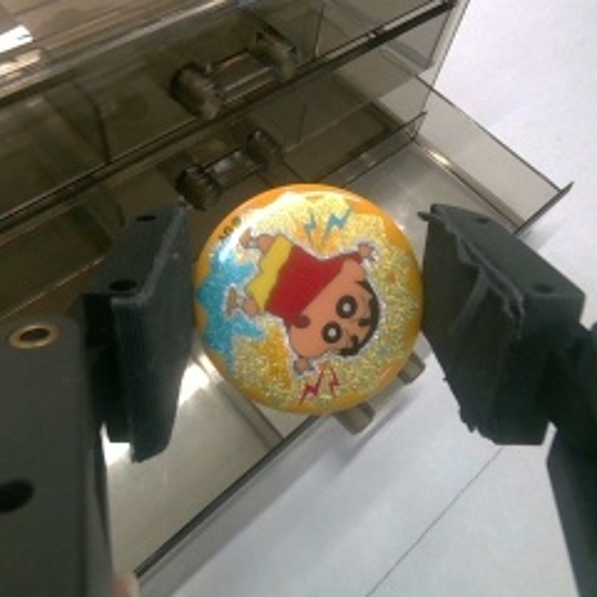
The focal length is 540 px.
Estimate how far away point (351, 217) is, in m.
0.094
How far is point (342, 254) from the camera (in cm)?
9.4
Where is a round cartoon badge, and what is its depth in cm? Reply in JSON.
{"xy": [304, 274], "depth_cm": 9.3}
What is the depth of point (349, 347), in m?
0.094
